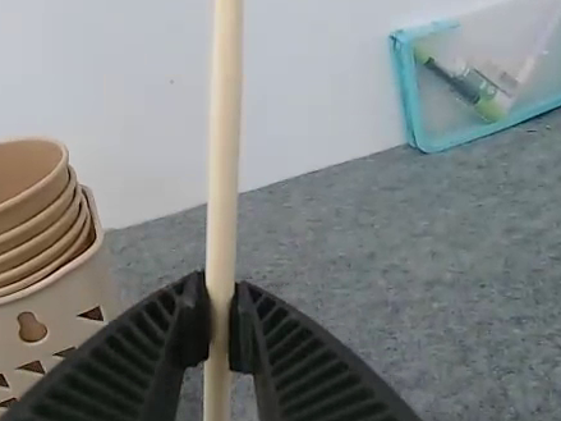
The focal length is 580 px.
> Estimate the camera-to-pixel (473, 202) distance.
460mm
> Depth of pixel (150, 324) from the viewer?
106mm
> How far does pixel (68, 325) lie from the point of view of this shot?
265mm
